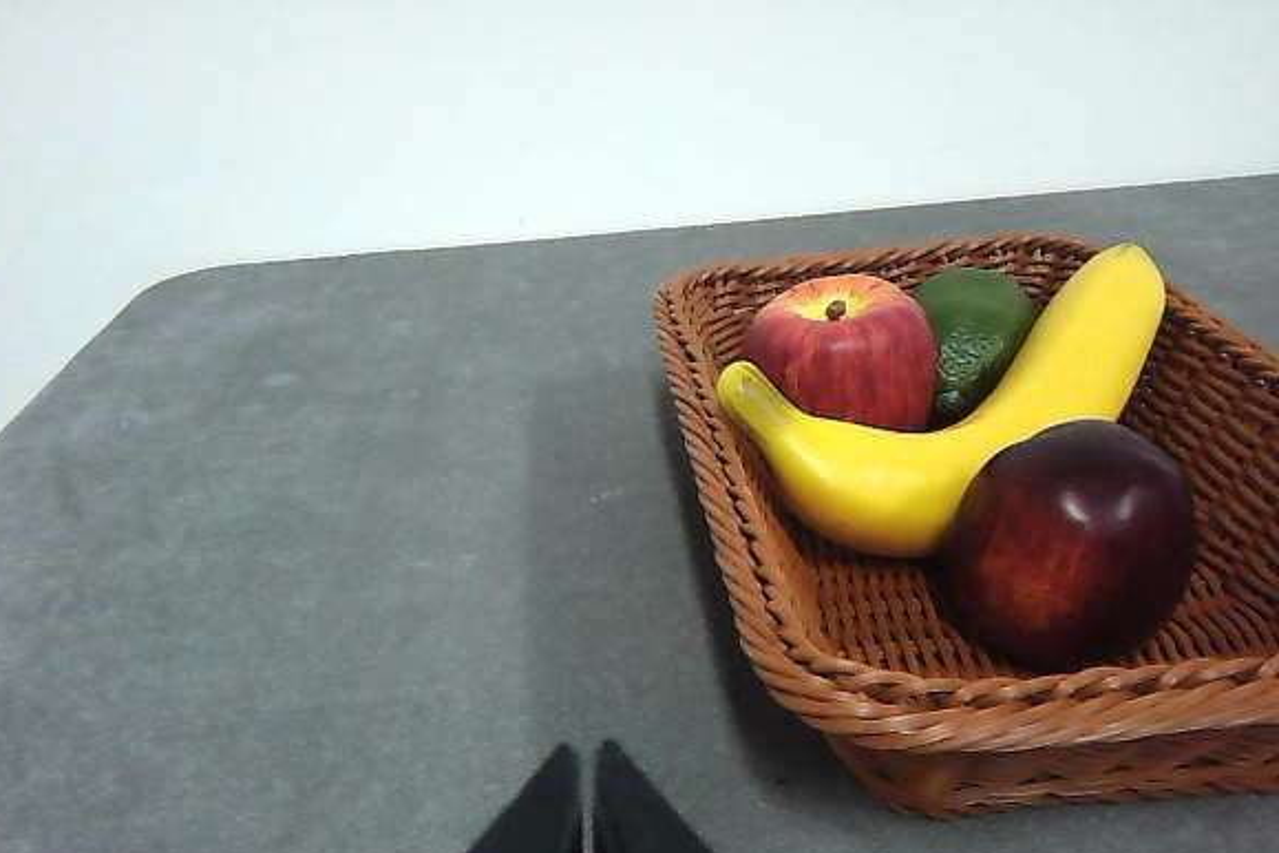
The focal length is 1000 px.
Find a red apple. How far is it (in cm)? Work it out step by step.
Pixel: (844, 343)
Edges: (750, 327), (935, 362)
Size in the image = sqrt((935 - 750)**2 + (362 - 327)**2) = 188 px
Real size ~ 6.5 cm
Depth = focal length * real size / size in the image = 1000 * 6.5 / 188 = 34.6 cm
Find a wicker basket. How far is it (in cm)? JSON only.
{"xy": [942, 728], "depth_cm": 20.6}
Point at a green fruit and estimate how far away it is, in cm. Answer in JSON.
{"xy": [981, 314], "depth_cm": 38.5}
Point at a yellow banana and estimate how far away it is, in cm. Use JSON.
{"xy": [878, 491], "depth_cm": 30.4}
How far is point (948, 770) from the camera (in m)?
0.233
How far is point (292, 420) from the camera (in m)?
0.492
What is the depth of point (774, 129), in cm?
68.3
